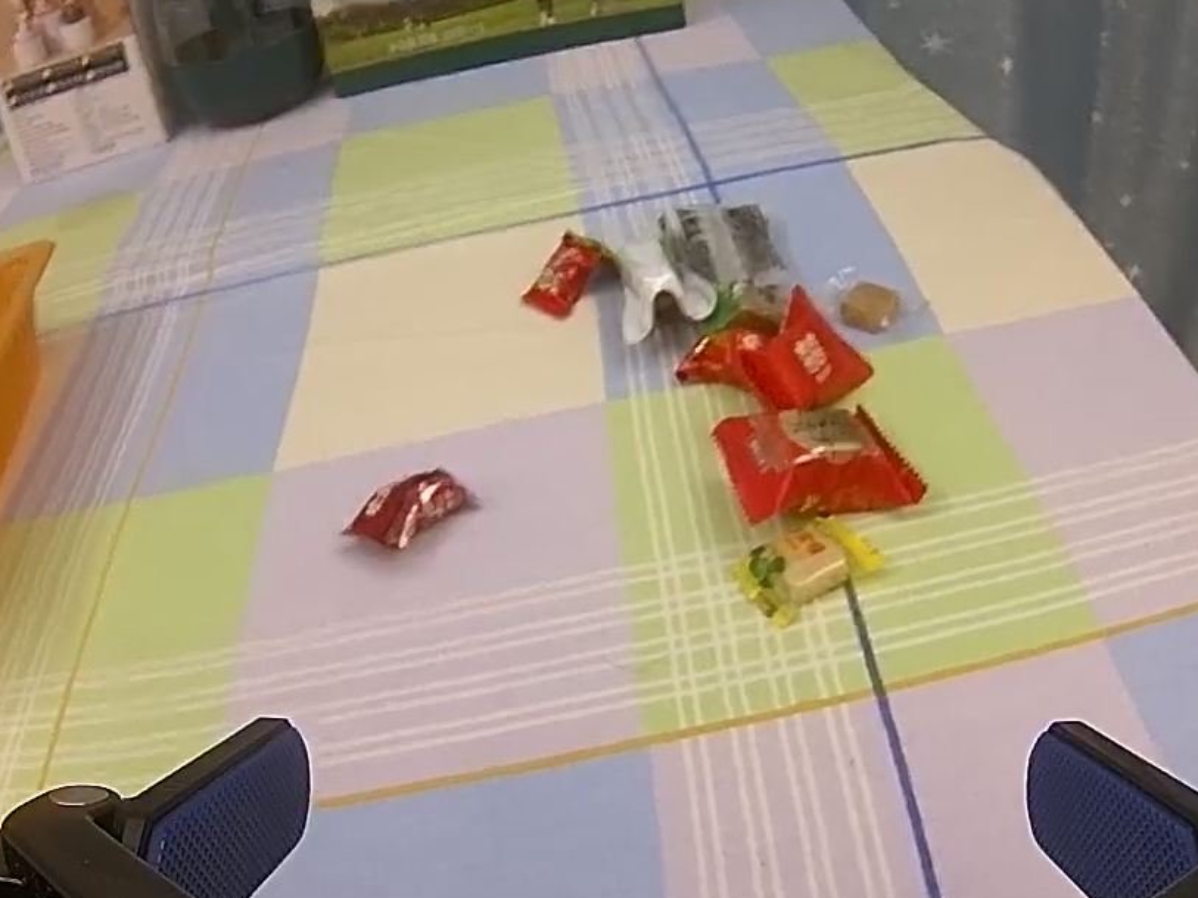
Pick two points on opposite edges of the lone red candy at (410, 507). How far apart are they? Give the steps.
Physical size ≈ 4.5 cm
Endpoints: (358, 540), (457, 479)
Size in pixels = √((457 − 358)² + (540 − 479)²) = 116 px
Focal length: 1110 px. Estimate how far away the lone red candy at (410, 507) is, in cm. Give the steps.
Depth = focal length × physical size / size in pixels = 1110 × 4.5 / 116 = 43.1 cm
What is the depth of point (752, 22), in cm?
79.5
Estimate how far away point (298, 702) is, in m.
0.363
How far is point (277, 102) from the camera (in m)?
0.778
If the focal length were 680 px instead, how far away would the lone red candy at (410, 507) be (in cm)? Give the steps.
Depth = focal length × physical size / size in pixels = 680 × 4.5 / 116 = 26.4 cm
